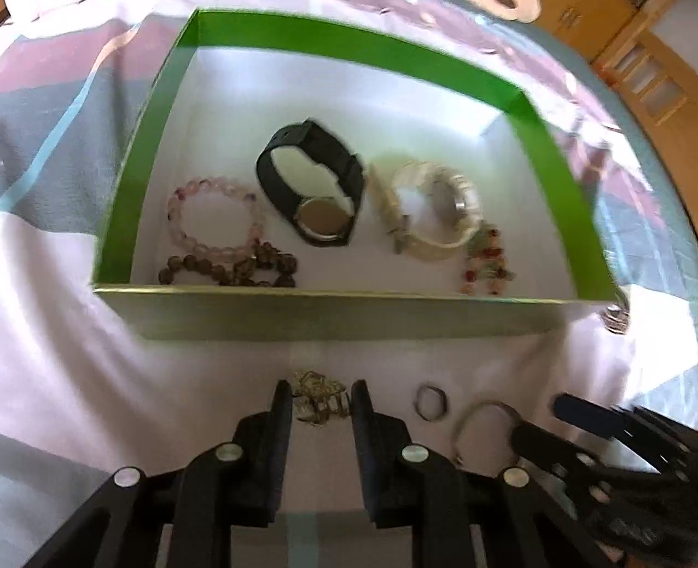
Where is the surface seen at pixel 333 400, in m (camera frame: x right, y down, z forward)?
(-0.007, 0.059, 0.166)

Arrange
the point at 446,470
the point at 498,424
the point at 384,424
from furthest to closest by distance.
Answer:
the point at 498,424
the point at 384,424
the point at 446,470

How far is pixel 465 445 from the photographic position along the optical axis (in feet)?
0.59

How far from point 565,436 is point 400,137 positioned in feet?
0.90

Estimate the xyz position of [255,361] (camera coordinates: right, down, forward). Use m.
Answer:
(-0.047, 0.039, 0.161)

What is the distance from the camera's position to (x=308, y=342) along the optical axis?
17.3 centimetres

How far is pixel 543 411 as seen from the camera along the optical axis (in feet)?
0.69

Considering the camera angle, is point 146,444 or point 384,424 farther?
point 146,444

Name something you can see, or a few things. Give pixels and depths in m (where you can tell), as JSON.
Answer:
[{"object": "black watch", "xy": [313, 192], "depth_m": 0.210}, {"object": "red-green bracelet", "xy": [486, 269]}, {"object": "box", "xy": [320, 315], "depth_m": 0.129}, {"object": "gold chain", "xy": [316, 400]}, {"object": "bedsheet", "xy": [46, 350], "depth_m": 0.121}]

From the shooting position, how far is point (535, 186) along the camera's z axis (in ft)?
0.81

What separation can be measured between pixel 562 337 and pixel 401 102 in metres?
0.24

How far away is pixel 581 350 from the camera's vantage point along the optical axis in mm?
247

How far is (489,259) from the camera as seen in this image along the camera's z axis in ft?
0.74

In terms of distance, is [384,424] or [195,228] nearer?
[384,424]

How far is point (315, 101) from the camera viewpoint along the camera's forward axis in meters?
0.25

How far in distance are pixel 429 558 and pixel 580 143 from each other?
1.950ft

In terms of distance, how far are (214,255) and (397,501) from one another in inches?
5.91

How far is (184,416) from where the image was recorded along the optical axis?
13.9cm
